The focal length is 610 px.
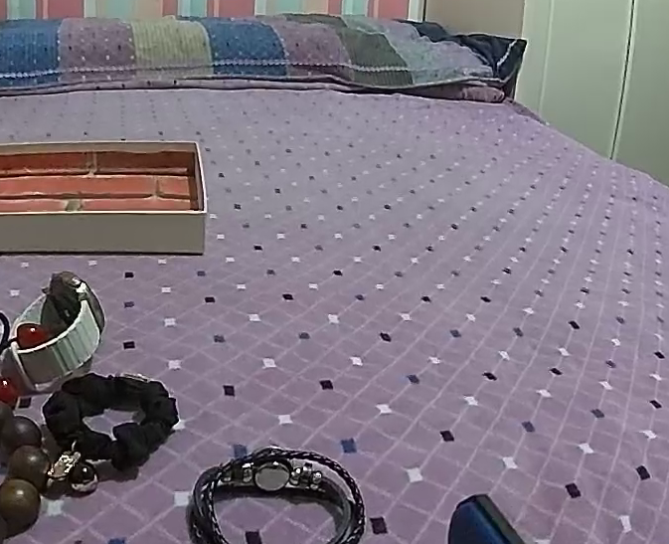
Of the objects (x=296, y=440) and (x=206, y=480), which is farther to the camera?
(x=296, y=440)

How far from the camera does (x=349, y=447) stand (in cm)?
28.2

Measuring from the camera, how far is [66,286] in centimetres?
32.2

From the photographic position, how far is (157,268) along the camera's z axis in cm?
44.0

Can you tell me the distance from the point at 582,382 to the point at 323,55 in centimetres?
114.4

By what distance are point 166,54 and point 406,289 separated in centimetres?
97.0

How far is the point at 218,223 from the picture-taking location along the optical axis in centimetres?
53.8

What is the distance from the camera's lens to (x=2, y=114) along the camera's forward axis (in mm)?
932

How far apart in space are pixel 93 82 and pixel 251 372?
1030 millimetres

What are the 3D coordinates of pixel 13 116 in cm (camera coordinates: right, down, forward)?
(-53.0, -27.8, 92.1)

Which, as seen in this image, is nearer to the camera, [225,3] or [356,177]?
[356,177]

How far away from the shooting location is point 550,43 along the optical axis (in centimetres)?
150.5

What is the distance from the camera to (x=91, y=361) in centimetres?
31.6

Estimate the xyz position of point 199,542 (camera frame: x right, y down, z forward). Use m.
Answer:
(-0.049, 0.104, 0.216)

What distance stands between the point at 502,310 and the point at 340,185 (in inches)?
11.79

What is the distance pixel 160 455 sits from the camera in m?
0.256

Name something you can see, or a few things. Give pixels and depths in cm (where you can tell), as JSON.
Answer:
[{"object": "braided black bracelet", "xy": [275, 510]}, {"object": "tray", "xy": [22, 237], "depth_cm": 42.9}]

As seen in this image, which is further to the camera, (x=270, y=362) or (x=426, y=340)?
(x=426, y=340)
